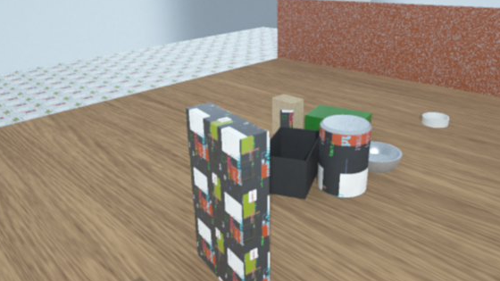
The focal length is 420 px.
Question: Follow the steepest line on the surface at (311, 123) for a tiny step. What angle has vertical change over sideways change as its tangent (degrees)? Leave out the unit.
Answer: 90

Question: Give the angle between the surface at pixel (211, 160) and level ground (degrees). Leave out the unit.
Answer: 90

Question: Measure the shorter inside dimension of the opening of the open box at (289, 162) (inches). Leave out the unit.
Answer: 2.8

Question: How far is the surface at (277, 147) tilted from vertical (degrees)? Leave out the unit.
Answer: 0

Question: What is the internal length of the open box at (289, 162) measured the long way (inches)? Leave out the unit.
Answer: 4.7

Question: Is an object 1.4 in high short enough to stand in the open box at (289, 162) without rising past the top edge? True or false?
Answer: True

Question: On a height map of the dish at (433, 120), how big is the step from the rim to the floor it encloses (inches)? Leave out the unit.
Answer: 0.5

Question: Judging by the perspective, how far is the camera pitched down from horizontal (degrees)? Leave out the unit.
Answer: 23

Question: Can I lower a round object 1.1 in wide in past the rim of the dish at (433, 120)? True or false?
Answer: True

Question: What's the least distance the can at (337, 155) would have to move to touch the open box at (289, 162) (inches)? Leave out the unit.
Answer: 0.3

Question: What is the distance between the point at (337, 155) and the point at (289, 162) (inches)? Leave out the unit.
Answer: 2.7

